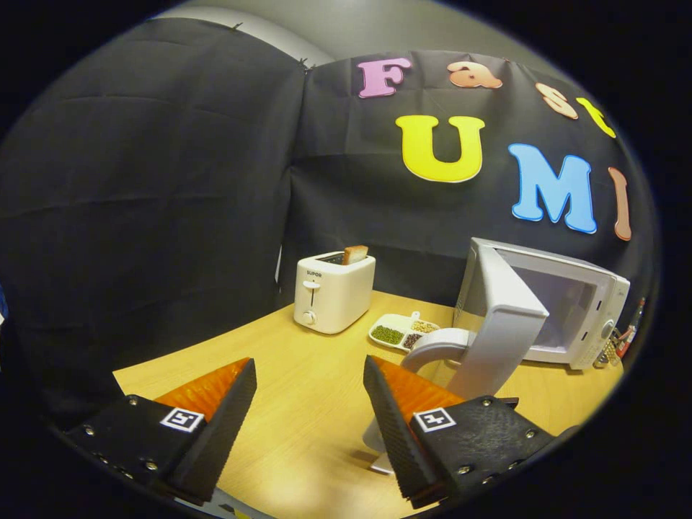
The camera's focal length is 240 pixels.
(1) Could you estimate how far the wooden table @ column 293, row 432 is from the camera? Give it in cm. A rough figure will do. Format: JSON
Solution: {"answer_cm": 20}
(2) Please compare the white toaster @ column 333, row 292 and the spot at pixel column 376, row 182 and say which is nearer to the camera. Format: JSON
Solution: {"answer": "white toaster @ column 333, row 292"}
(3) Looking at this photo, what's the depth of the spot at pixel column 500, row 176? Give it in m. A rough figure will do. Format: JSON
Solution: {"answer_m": 0.58}
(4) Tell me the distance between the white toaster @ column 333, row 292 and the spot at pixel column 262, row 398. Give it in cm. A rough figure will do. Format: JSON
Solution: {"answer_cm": 23}
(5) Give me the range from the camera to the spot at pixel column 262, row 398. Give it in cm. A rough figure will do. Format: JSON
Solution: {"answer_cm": 25}
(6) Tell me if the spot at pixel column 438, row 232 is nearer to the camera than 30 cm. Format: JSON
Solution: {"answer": false}
